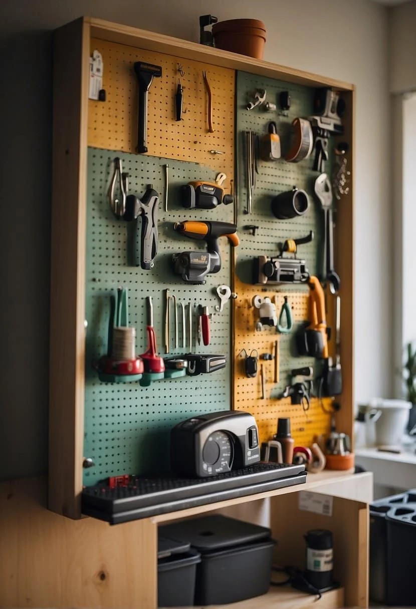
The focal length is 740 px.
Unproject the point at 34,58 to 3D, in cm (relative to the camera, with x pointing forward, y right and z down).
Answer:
(221, -52, -73)

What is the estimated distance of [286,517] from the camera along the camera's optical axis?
9.53ft

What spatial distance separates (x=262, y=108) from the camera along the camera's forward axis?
104 inches

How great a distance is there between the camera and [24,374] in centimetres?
219

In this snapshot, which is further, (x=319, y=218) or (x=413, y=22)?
(x=413, y=22)

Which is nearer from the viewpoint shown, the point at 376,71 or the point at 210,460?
the point at 210,460

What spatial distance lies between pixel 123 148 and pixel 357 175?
1.46 m

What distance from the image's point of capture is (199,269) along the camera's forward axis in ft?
7.79

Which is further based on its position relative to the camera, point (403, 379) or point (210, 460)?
point (403, 379)

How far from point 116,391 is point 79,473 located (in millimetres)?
270

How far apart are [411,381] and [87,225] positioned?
1.94 m

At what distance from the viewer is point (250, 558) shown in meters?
2.53

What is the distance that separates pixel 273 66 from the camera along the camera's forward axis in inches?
101

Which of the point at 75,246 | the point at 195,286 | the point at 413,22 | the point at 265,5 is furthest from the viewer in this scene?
the point at 413,22

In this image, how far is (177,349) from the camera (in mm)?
2385

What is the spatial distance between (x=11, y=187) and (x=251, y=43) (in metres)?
0.99

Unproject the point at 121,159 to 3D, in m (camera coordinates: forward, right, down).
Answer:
(2.24, -0.26, -0.44)

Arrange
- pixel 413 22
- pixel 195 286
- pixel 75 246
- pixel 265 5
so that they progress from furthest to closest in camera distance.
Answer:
pixel 413 22, pixel 265 5, pixel 195 286, pixel 75 246

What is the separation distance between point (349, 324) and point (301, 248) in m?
0.35

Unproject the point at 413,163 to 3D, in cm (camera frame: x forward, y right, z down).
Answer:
(356, 99, -68)

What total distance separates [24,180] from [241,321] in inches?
34.5

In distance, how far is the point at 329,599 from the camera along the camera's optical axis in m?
2.62

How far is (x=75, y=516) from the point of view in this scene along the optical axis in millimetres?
2041
